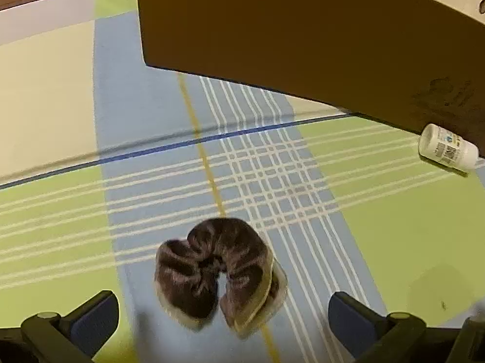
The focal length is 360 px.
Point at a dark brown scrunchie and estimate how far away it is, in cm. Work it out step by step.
Position in the image: (222, 245)
Edges: (167, 311), (271, 251)
Apparent span = √((271 − 167)² + (311 − 251)²) = 120 px
Physical span ≈ 6.0 cm
Depth = focal length × physical span / apparent span = 360 × 6.0 / 120 = 18.0 cm
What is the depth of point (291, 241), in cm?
22.1
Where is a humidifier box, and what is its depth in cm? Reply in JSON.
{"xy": [343, 3], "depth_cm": 19.1}
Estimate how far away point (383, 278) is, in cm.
21.2
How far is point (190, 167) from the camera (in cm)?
24.0
